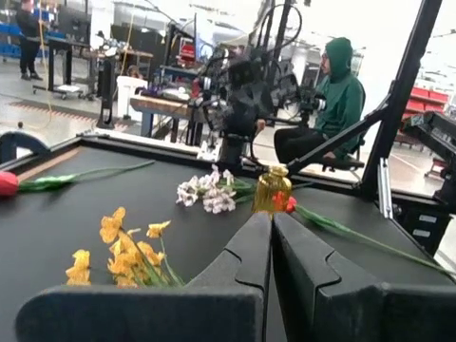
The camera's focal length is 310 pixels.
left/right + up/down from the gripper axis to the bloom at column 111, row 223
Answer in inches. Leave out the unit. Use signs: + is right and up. (-5.6, -3.7)
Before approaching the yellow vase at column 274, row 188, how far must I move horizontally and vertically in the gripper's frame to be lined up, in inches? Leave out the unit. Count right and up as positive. (1.4, -5.5)
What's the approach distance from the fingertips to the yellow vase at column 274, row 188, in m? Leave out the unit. 0.373
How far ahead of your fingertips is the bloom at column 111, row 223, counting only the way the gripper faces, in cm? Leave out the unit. 17.2
